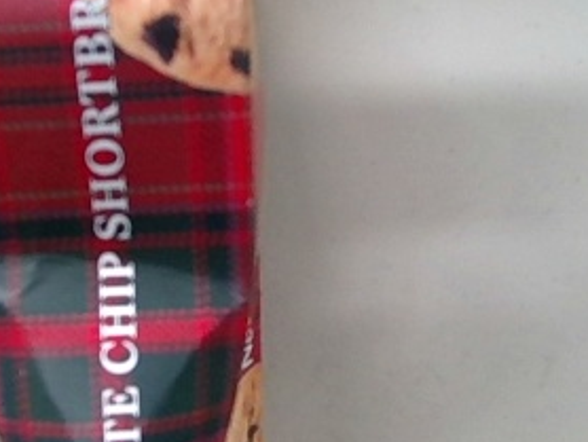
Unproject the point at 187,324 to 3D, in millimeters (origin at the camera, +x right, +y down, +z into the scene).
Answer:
(-12, 12, 92)

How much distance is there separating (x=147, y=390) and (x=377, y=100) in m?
0.11

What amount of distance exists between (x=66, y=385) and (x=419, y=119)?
11.6cm

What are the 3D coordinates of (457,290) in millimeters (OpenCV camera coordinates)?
(39, 17, 202)

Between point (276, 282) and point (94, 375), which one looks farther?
point (276, 282)

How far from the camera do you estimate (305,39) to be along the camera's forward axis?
0.580ft

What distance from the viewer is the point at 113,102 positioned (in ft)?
0.29

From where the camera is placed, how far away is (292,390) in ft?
0.69

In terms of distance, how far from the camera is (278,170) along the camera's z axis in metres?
0.19

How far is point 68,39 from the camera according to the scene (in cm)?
8.6

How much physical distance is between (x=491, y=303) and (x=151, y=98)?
0.14m

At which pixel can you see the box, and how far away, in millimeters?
[85,246], 90 millimeters

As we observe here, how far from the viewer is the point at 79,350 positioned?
3.55 inches

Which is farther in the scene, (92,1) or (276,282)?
(276,282)

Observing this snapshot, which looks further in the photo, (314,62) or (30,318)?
(314,62)

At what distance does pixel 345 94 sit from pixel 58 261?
0.10 meters

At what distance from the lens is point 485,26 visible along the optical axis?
0.587ft

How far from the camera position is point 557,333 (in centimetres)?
20.8
